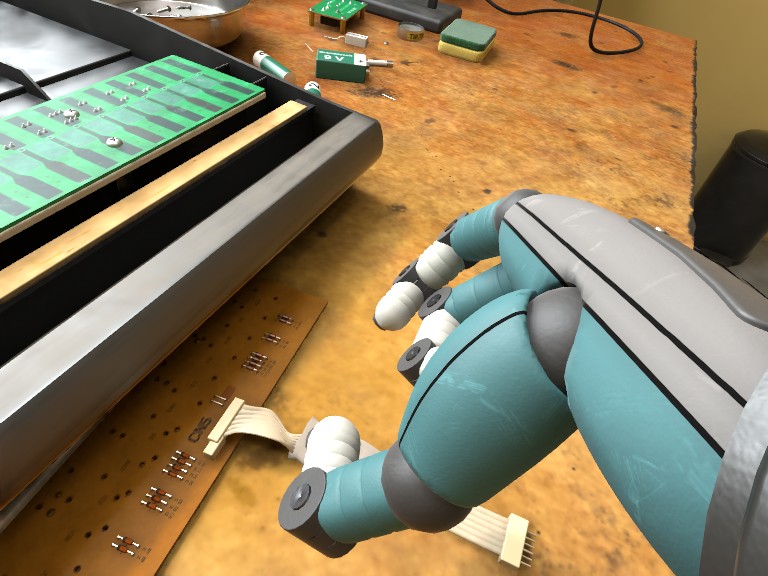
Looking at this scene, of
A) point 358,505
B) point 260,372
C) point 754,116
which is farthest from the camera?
point 754,116

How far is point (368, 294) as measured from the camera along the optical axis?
0.874ft

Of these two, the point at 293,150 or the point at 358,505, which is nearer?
the point at 358,505

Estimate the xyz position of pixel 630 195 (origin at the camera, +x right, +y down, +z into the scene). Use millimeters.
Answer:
(188, -70, 380)

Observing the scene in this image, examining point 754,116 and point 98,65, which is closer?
point 98,65

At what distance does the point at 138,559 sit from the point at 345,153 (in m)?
0.207

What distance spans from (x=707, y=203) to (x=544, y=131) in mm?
1481

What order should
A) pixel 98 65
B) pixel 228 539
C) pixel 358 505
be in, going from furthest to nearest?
pixel 98 65
pixel 228 539
pixel 358 505

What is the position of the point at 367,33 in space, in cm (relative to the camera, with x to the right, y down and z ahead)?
(-1.8, -28.1, 55.2)

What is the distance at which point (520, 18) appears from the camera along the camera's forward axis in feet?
2.225

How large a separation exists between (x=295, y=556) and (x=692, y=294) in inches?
6.21

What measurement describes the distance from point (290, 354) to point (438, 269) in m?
0.100

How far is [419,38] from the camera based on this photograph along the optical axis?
0.553m

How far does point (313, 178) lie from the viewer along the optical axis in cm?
25.3

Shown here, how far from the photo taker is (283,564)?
0.170 metres

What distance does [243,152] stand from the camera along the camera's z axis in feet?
0.872

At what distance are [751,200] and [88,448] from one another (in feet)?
5.977

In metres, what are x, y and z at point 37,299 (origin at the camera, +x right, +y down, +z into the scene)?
(-0.131, 0.004, 0.188)

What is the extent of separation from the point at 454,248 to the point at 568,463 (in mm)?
120

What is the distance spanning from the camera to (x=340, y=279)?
0.271m

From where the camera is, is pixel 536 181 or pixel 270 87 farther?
pixel 536 181

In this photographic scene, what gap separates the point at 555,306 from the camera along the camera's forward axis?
0.077m

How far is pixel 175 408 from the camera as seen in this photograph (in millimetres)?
202
